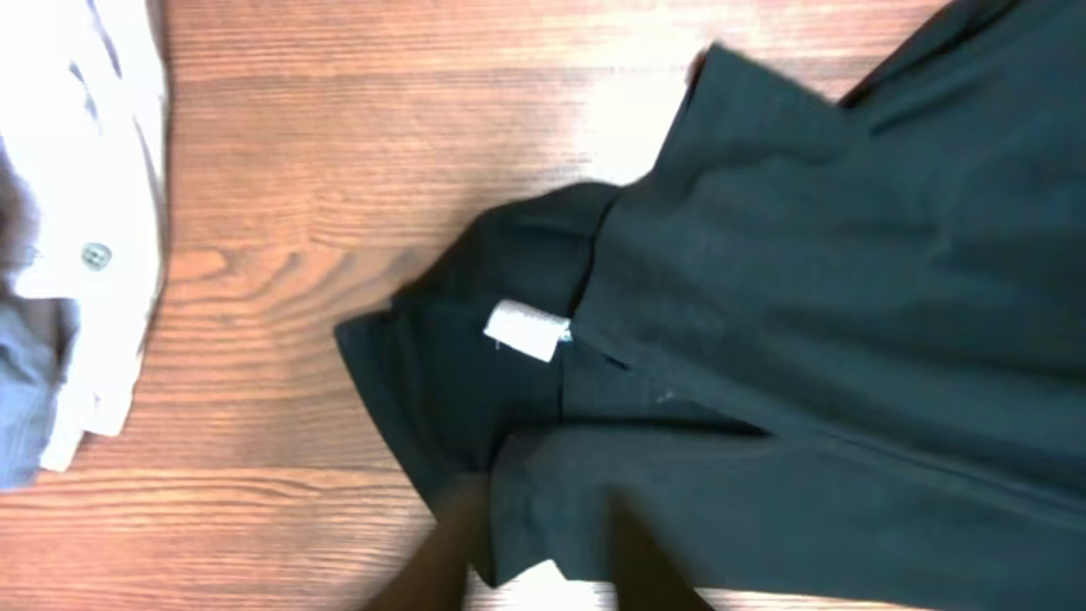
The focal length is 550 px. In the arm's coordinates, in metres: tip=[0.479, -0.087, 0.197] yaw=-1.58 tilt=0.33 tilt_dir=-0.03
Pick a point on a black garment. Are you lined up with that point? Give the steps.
Black garment: pixel (817, 379)
Spot straight below the gripper: (539, 323)
Error right in the image ≈ 0.136 m
Error up in the image ≈ -0.022 m
Image right, in the arm's axes = (cos(yaw), sin(yaw)) = (cos(-1.58), sin(-1.58)) = (-0.009, -1.000)
Image up, in the arm's axes = (-sin(yaw), cos(yaw)) = (1.000, -0.009)
Move = error right × image right + error up × image up = 0.136 × (-0.009, -1.000) + (-0.022) × (1.000, -0.009) = (-0.023, -0.136) m
Goal = tip + move = (0.479, -0.087) + (-0.023, -0.136) = (0.456, -0.223) m
Distance to move = √((-0.023)² + (-0.136)²) = 0.138 m
Lined up (within 0.02 m)? 0.138 ≥ 0.02, so no
